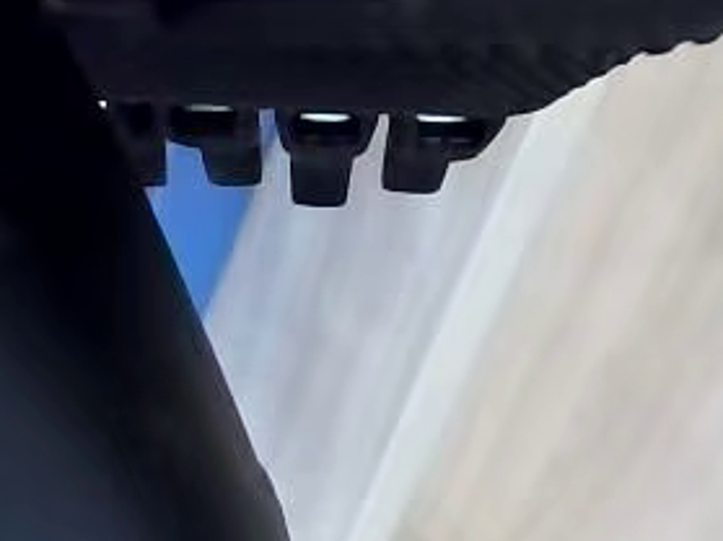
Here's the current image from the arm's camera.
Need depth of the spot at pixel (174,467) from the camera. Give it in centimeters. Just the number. 5.9
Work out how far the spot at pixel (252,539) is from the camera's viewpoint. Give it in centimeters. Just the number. 6.7
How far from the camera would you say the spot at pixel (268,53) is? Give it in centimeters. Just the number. 6.7
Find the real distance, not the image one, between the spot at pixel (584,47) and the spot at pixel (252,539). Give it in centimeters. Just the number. 5.1
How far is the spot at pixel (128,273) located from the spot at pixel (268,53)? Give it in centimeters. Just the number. 2.3
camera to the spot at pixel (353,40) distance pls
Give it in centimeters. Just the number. 6.5
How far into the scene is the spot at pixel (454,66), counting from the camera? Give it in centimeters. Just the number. 7.1
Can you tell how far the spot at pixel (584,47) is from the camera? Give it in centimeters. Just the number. 6.8
